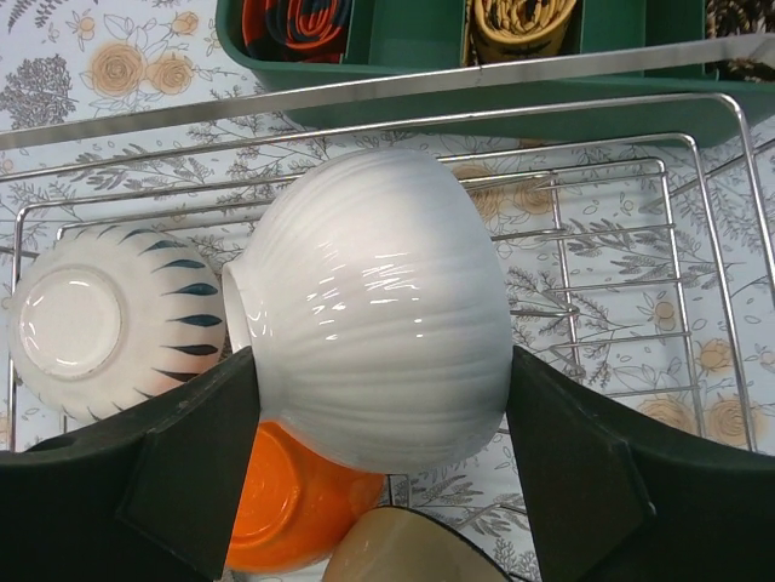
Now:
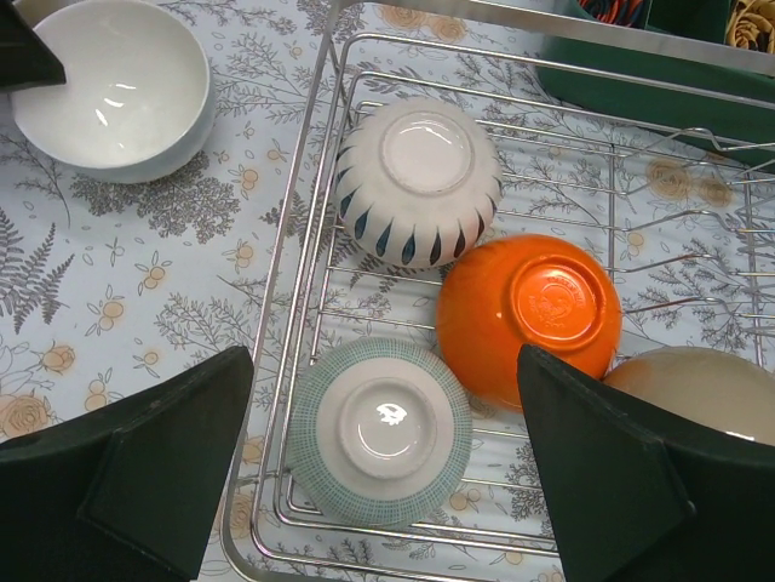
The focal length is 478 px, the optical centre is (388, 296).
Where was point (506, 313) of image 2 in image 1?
hidden
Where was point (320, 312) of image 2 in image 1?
hidden
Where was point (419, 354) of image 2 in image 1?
hidden
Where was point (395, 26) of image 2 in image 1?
[109, 93]
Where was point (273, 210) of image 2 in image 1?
hidden
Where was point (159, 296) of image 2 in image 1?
out of view
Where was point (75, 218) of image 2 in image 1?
out of view
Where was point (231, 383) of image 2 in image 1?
on the gripper
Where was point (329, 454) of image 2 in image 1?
out of view
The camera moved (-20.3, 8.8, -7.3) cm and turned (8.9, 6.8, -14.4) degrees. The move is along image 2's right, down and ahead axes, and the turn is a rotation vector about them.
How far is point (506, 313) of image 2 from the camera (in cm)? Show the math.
Same point in image 1: hidden, so can't triangulate
Estimated depth ≈ 25.6 cm
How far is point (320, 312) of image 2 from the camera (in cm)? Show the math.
Same point in image 1: hidden, so can't triangulate
Estimated depth ≈ 30.3 cm
